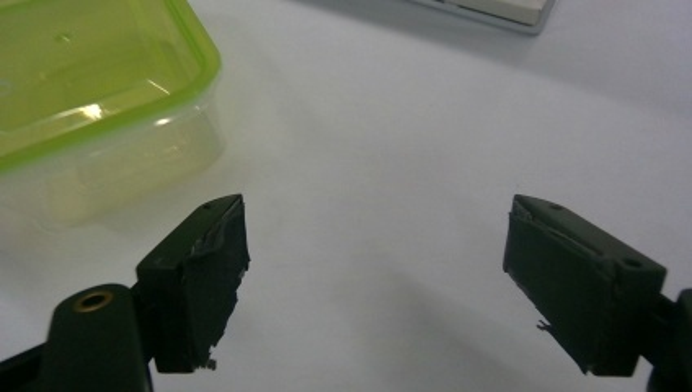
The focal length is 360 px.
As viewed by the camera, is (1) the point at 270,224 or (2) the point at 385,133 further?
(2) the point at 385,133

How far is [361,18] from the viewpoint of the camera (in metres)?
0.24

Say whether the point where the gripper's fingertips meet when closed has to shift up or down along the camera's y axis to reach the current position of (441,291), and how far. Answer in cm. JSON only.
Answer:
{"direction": "down", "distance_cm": 3.0}

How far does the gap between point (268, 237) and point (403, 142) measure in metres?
0.08

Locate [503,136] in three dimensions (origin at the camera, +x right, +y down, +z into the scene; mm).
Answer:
(80, -30, 179)

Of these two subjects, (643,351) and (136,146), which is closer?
(643,351)

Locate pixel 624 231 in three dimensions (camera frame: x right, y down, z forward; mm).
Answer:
(117, 15, 148)

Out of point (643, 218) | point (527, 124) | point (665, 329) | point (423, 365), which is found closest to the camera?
point (665, 329)

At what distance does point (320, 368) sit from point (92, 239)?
11.5cm

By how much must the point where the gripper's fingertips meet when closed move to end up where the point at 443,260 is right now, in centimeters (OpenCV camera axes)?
(3.1, 2.0, 3.1)

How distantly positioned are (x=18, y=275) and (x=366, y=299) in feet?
0.47

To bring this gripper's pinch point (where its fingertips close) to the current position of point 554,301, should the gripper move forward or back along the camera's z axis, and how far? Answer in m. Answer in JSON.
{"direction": "back", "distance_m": 0.037}

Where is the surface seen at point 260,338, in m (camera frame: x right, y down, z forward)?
(-0.031, 0.052, 0.128)

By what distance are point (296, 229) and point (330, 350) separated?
0.05 metres

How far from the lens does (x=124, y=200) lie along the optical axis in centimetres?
16.5

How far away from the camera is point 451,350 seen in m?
0.12

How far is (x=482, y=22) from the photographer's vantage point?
23.7 centimetres

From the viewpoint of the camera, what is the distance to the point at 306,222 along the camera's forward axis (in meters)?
0.15

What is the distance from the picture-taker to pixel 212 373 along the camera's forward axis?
0.12 metres

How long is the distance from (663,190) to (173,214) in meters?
0.22

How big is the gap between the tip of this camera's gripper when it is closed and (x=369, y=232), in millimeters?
40

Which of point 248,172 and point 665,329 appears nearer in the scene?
point 665,329

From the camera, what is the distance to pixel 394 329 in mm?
129

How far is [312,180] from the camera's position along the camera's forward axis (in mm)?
168

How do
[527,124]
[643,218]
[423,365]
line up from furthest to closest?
1. [527,124]
2. [643,218]
3. [423,365]

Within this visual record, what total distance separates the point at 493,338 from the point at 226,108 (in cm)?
17.2

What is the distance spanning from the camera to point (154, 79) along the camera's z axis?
21.3 centimetres
